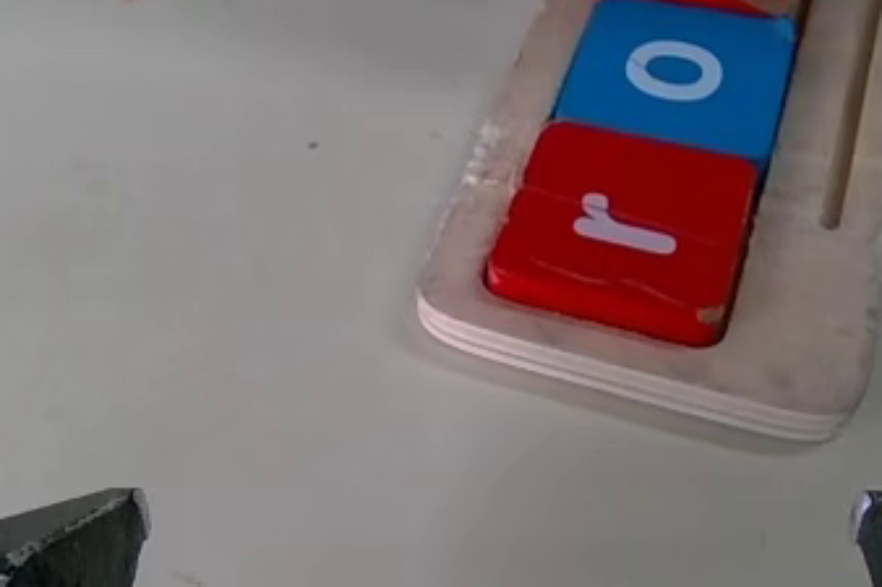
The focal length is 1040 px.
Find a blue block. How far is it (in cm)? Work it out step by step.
Pixel: (661, 69)
Opposite edges: (580, 46), (783, 96)
Size in pixels = sqrt((783 - 580)^2 + (96 - 46)^2) = 209 px
Real size ≈ 3.0 cm
Distance = focal length * real size / size in pixels = 1040 * 3.0 / 209 = 14.9 cm
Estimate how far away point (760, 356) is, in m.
0.13
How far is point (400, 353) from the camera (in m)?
0.14
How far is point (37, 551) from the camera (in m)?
0.07
